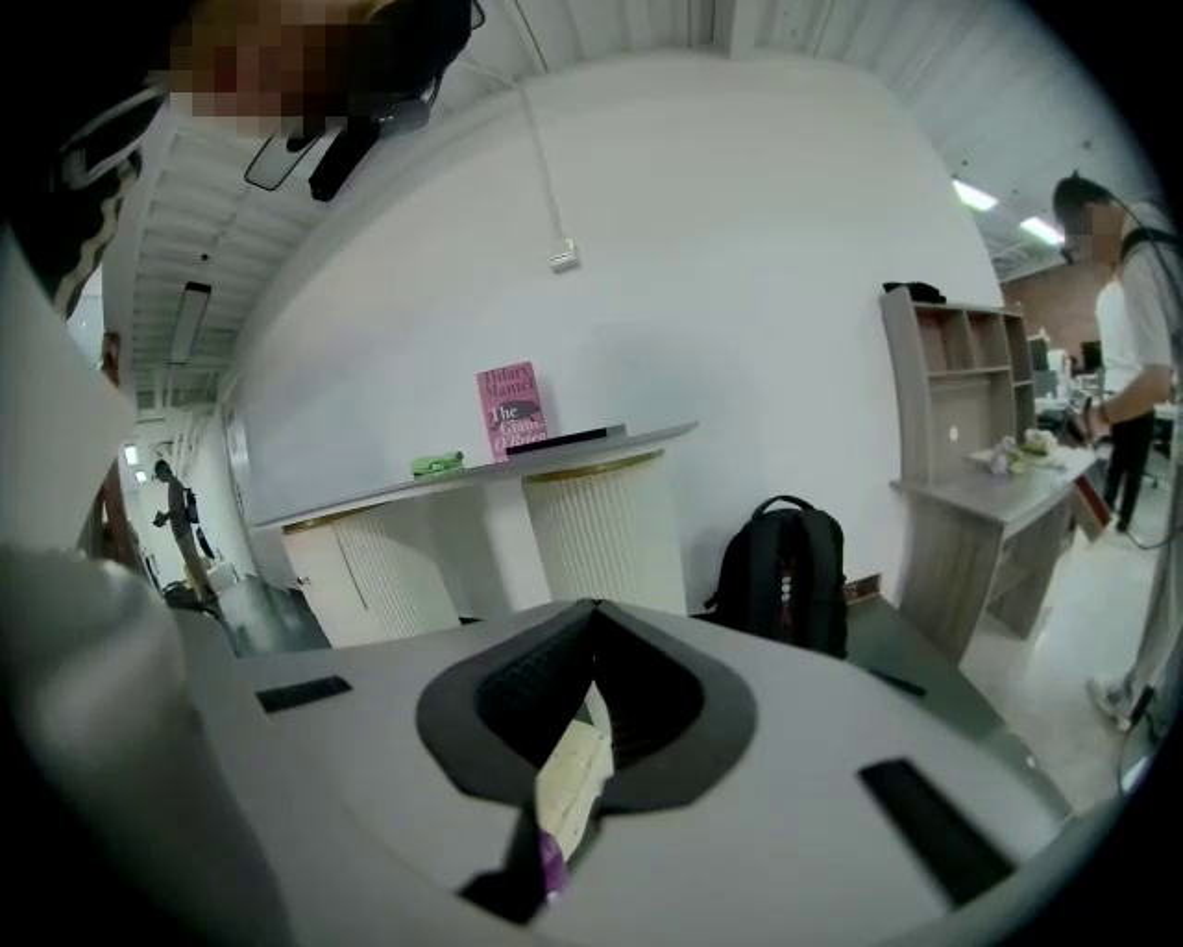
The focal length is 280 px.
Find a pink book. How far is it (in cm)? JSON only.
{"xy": [511, 402], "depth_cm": 74.9}
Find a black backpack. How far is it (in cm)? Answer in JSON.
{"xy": [782, 578], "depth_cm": 60.9}
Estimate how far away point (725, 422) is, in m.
0.75
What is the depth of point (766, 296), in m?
0.67
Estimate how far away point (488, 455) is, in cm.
92.5
